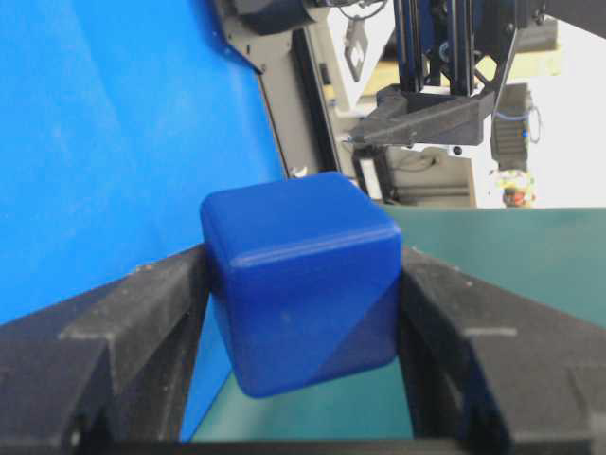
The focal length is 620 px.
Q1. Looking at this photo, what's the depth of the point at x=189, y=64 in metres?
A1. 0.586 m.

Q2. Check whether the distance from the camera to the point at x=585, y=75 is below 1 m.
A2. Nope.

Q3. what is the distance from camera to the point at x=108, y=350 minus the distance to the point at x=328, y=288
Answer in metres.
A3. -0.045 m.

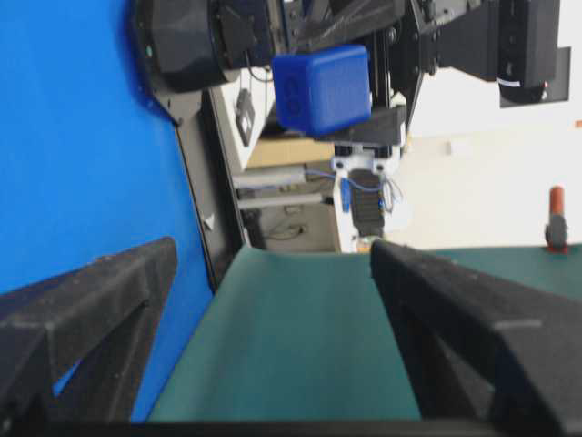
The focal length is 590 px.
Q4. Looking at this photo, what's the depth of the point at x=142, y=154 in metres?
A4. 0.669 m.

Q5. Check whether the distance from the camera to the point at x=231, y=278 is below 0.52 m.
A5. Nope.

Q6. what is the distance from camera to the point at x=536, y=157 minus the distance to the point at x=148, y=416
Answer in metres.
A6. 2.682 m.

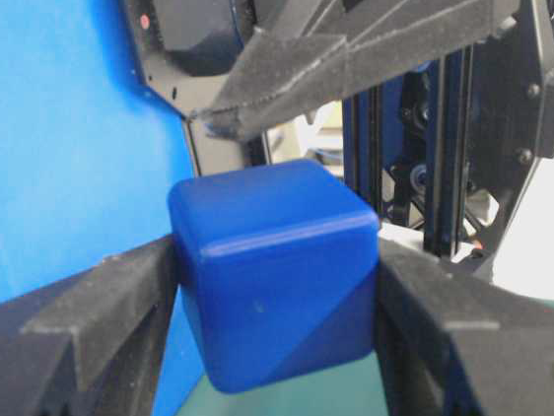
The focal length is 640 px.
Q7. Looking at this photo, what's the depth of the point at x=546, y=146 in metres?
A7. 0.219 m.

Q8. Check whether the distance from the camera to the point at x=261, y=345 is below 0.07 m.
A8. Nope.

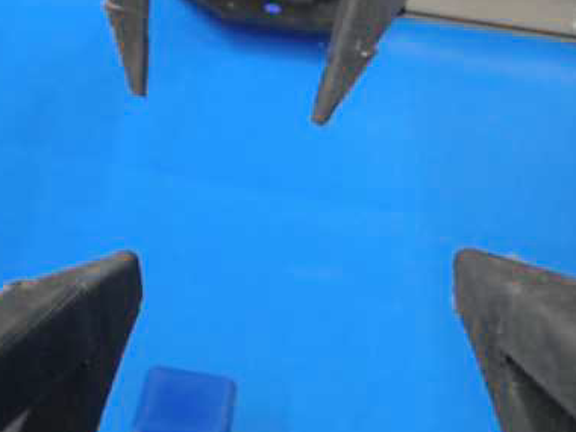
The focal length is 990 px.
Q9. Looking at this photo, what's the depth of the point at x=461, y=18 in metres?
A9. 0.758 m.

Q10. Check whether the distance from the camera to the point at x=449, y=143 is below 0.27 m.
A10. Nope.

